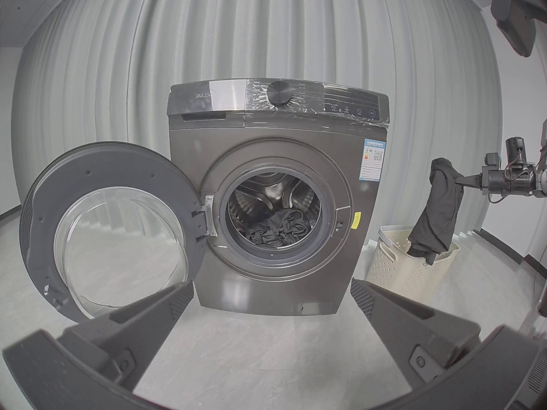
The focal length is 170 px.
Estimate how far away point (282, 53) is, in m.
0.739
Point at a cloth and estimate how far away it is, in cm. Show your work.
Position in the image: (286, 226)
Opposite edges: (255, 244), (305, 216)
Apparent size = √((305 − 255)² + (244 − 216)²) = 57 px
Real size ≈ 22.1 cm
Distance = focal length × real size ÷ apparent size = 170 × 22.1 ÷ 57 = 65.9 cm
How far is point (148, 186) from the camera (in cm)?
30.8
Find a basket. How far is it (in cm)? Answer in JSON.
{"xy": [405, 275], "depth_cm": 49.9}
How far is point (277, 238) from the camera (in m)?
0.603
